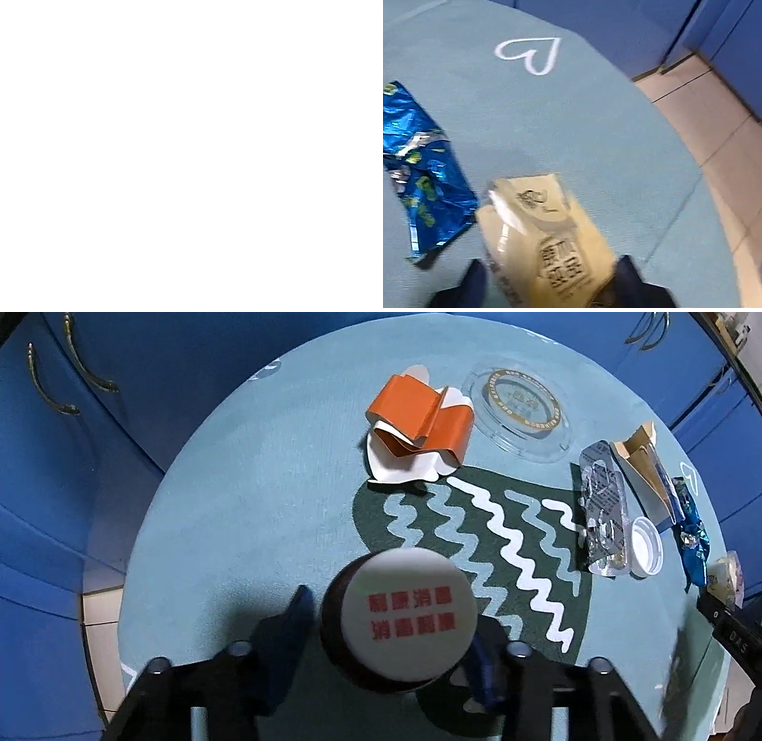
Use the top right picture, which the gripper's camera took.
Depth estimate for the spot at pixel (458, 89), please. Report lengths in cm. 16.1 centimetres
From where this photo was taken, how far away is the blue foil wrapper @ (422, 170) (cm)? 10.8 centimetres
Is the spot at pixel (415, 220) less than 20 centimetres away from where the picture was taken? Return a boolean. true
